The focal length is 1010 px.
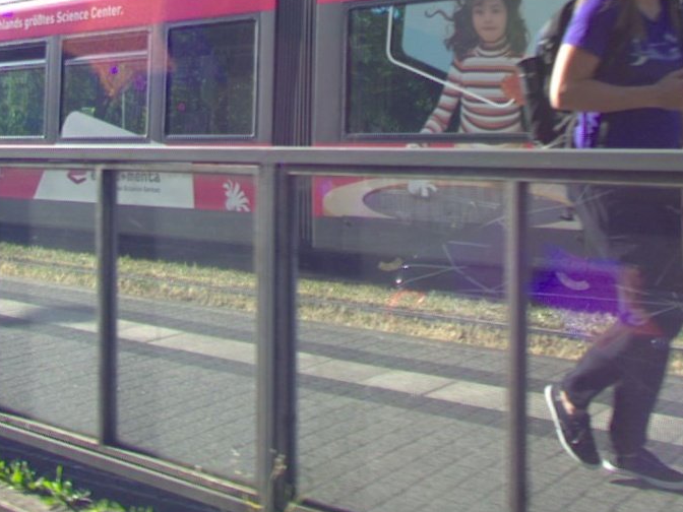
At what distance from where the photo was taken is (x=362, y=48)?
9094 millimetres

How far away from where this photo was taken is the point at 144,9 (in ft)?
34.8

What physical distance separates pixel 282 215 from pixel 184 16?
7.80ft

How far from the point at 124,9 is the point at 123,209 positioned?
2.15 m

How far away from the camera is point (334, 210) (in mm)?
9392

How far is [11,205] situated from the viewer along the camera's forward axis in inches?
473

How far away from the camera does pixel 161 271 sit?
33.0ft

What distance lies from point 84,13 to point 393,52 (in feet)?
13.8

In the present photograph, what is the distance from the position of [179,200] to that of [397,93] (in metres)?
2.87

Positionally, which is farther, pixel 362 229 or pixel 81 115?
pixel 81 115

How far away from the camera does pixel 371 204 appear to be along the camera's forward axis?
906cm

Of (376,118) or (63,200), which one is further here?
(63,200)

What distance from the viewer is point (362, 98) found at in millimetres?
9103

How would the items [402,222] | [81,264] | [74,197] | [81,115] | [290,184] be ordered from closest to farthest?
[402,222] → [290,184] → [81,264] → [74,197] → [81,115]

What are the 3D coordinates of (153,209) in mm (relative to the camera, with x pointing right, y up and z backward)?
(-2017, 473, -10740)

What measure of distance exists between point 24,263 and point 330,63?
401 cm

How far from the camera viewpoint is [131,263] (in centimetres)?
1073

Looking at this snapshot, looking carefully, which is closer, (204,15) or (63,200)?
(204,15)

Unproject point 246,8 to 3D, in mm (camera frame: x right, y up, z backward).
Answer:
(-945, 2360, -9774)

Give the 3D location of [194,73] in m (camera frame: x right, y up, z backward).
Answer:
(-1.52, 1.81, -10.21)

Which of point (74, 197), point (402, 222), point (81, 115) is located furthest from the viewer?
point (81, 115)

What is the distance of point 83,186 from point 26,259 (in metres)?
1.04

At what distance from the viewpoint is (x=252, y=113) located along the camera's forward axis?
9.90m
